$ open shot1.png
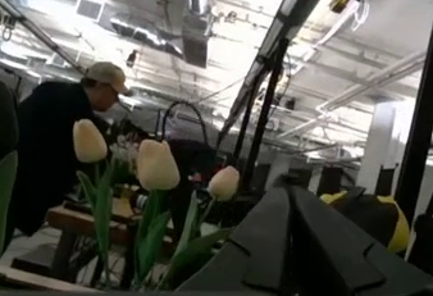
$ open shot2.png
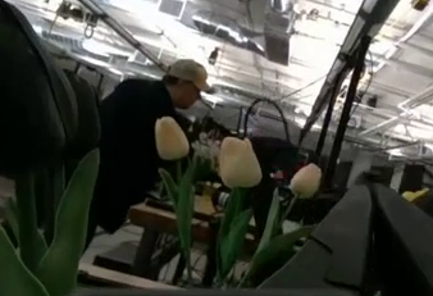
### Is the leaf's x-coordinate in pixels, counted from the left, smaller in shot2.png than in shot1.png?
No.

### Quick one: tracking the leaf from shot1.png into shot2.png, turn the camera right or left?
Right.

